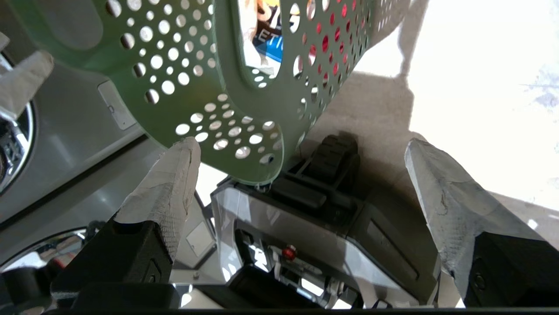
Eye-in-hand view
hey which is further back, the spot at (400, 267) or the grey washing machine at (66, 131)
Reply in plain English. The grey washing machine at (66, 131) is further.
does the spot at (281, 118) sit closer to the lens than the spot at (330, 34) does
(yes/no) Yes
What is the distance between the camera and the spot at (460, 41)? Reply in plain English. It's 37.8 cm away.
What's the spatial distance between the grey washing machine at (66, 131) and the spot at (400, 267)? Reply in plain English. Looks like 91.2 cm.
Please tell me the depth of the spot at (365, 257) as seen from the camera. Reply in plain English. Depth: 39.6 cm.
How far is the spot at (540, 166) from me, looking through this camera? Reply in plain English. The depth is 41.1 cm.
